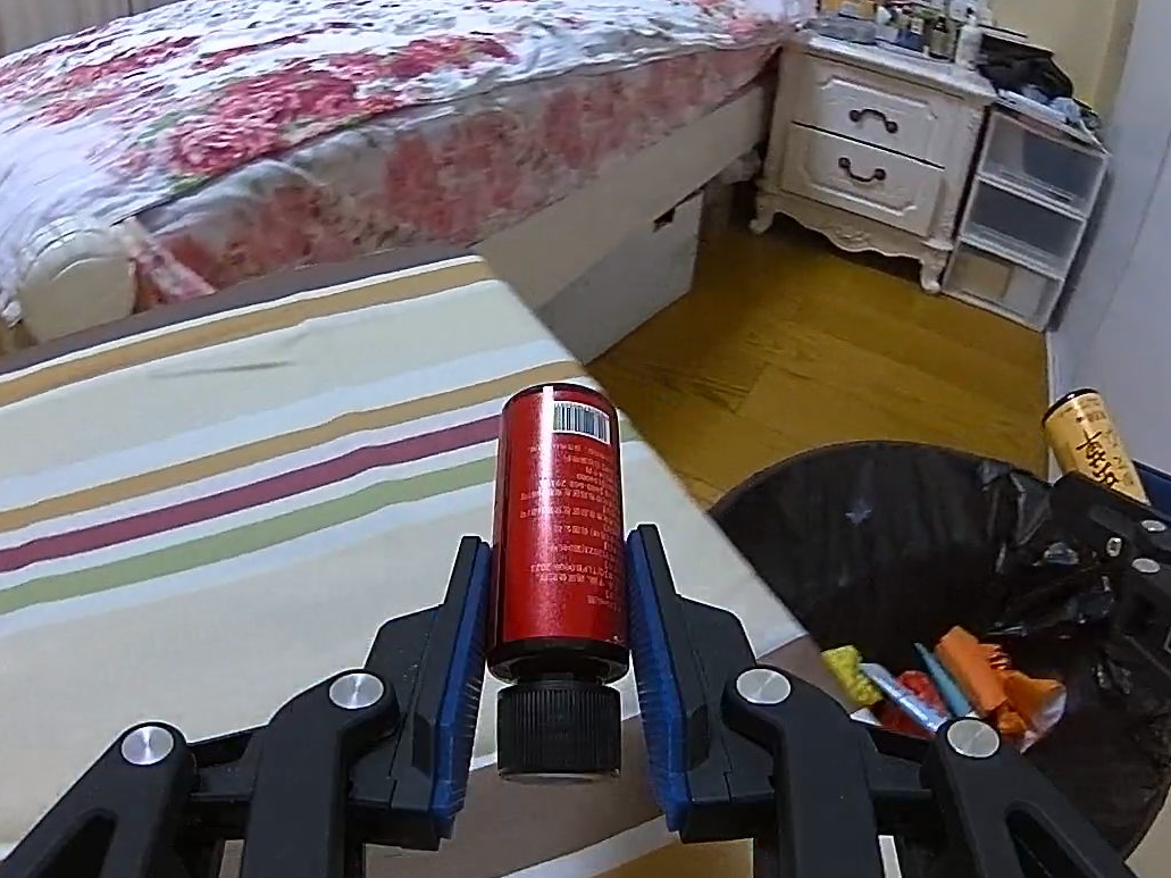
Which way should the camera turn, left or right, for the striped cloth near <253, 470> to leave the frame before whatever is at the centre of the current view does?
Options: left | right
right
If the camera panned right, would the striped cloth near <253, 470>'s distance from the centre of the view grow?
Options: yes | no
yes
